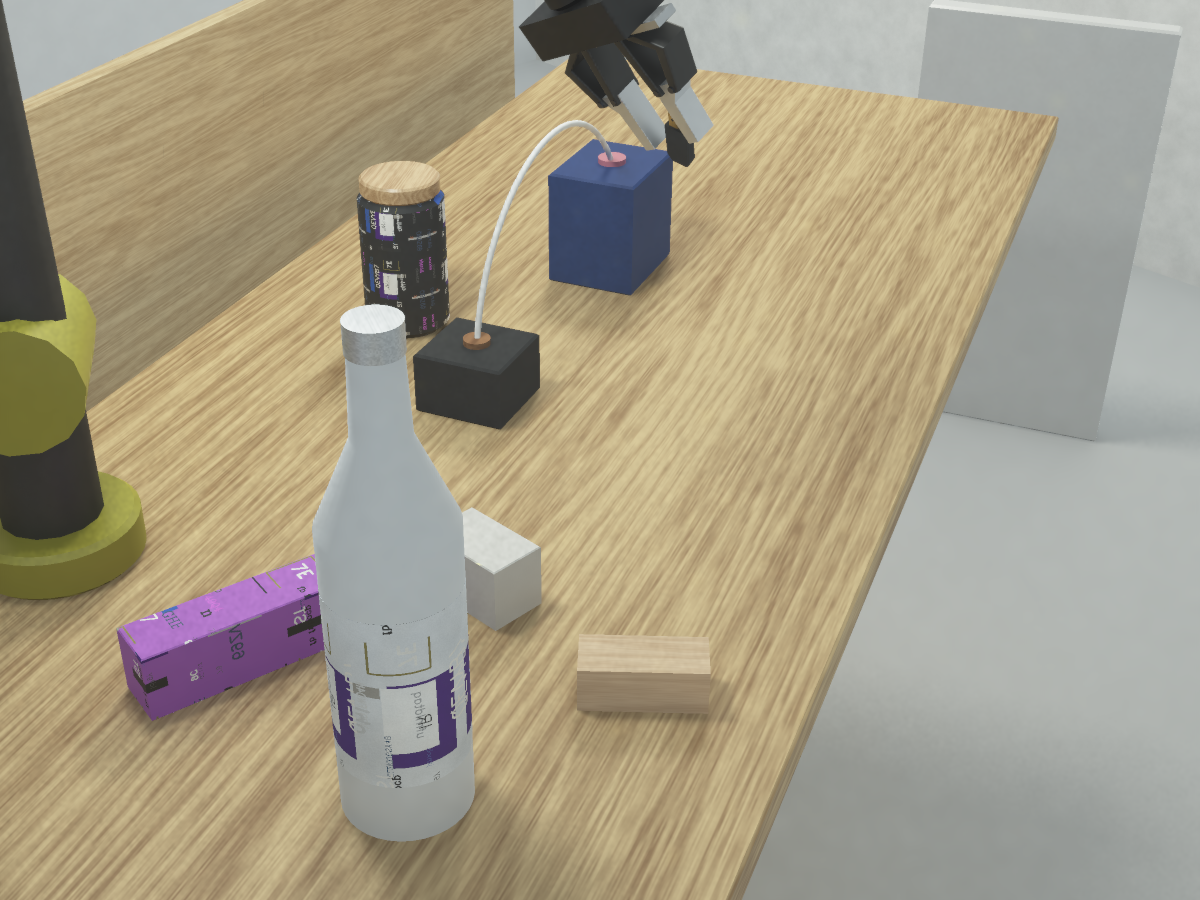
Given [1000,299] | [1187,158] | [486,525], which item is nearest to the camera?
[486,525]

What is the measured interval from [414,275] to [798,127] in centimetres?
68.1

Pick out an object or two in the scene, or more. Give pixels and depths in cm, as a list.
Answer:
- USB stick (678, 144): 100.3 cm
- jar (405, 243): 129.5 cm

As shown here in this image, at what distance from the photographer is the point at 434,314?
134.2cm

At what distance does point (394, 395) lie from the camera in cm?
72.5

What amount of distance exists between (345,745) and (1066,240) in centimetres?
207.6

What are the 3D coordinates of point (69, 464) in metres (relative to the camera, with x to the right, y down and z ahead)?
(-0.348, 0.010, 1.006)

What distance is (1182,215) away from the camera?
3294 millimetres

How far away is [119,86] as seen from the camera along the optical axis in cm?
133.9

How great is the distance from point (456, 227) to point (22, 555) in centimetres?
66.6

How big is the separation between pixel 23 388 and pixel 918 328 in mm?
774

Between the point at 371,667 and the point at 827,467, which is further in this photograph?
the point at 827,467

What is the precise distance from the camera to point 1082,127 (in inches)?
98.56

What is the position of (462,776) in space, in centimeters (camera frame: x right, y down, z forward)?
(-7.6, 18.0, 84.4)

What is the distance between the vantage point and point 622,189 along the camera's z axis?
1.373 metres

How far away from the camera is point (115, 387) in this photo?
4.661 ft

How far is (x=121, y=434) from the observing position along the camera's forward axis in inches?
47.45

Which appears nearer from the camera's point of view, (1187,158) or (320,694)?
(320,694)
